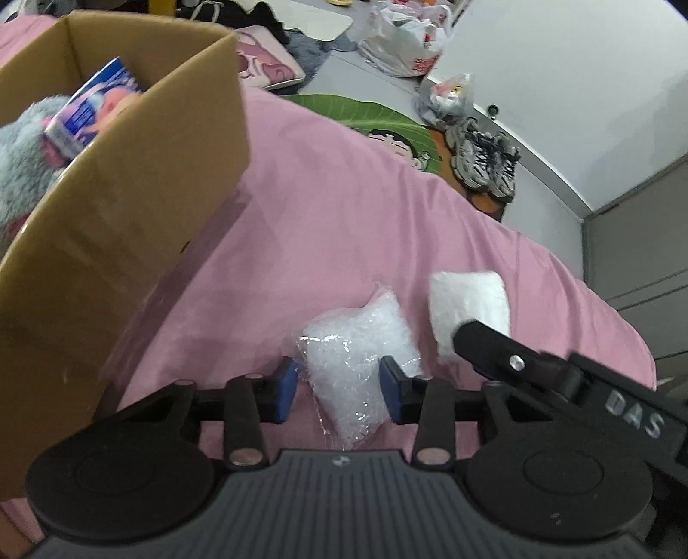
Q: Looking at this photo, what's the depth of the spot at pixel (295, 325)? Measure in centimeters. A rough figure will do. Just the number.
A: 16
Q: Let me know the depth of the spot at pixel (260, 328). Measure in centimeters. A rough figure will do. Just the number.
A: 16
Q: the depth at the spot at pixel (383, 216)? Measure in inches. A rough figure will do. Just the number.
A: 8
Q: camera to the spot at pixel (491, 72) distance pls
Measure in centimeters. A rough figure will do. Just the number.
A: 80
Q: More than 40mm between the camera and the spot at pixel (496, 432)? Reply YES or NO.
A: YES
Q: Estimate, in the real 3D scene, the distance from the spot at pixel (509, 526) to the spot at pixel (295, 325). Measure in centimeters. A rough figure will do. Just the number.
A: 14
